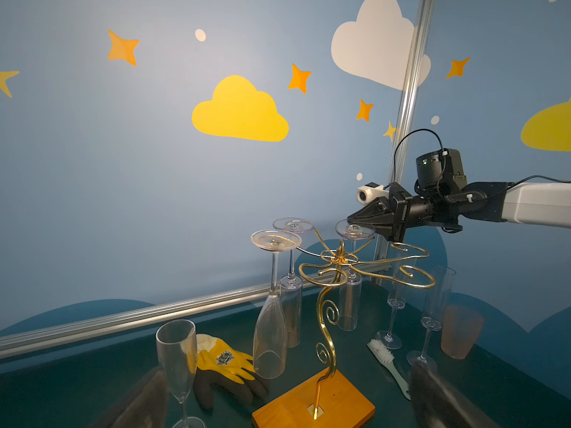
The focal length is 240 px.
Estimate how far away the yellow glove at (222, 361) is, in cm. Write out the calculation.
Physical size ≈ 6.1 cm
Edge pixels: (219, 372), (229, 346)
Size in the image = √((229 - 219)² + (372 - 346)²) = 28 px
Depth = focal length × physical size / size in the image = 240 × 6.1 / 28 = 52.3 cm
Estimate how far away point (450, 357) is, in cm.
63.2
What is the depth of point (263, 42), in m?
0.57
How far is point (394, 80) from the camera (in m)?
0.80
